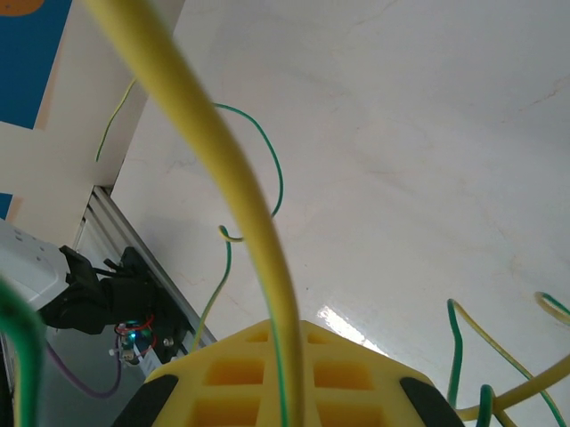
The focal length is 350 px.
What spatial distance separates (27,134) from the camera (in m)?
0.58

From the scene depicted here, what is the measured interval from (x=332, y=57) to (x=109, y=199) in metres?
0.50

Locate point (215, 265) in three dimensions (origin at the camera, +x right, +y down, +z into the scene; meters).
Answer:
(-0.082, 0.063, 0.425)

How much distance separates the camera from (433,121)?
0.915 feet

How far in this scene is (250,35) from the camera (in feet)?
1.46

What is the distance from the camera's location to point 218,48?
1.593 ft

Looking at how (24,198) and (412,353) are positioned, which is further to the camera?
(24,198)

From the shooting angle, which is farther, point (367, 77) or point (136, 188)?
point (136, 188)

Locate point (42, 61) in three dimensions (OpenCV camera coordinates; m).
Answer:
(-0.382, -0.241, 0.549)

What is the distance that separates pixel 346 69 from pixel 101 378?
0.58 m

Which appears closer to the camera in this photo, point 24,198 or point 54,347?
point 24,198

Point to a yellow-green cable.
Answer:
(223, 151)

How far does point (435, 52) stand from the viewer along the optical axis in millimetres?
285

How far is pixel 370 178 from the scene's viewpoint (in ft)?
1.01

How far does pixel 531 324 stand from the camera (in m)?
0.22

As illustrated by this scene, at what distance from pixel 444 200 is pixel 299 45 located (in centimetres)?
23.9

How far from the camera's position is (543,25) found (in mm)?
239

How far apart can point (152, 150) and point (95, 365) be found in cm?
36.9
